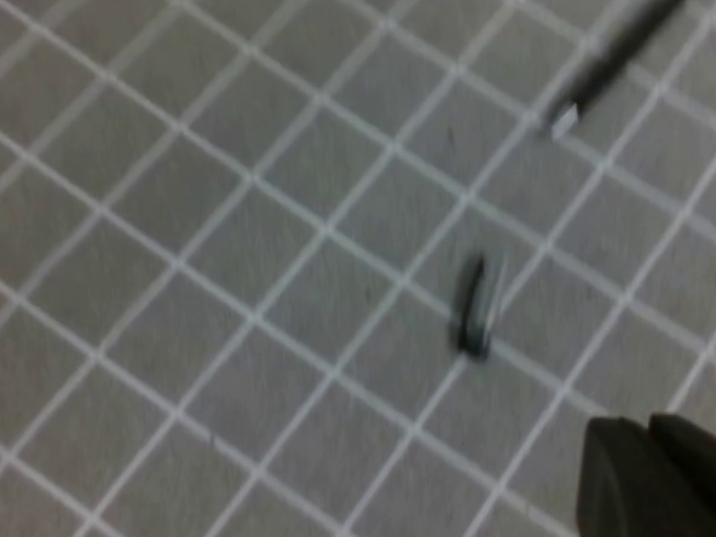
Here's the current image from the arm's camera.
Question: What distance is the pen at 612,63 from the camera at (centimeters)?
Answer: Maybe 32.9cm.

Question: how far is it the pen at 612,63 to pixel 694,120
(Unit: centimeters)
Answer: The distance is about 4.3cm.

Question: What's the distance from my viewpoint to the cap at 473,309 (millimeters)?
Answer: It's roughly 288mm from the lens.

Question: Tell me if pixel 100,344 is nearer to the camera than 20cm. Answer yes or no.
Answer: No

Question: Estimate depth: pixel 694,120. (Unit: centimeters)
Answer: 31.9cm from the camera.

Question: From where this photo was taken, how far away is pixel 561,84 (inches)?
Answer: It's roughly 12.7in from the lens.

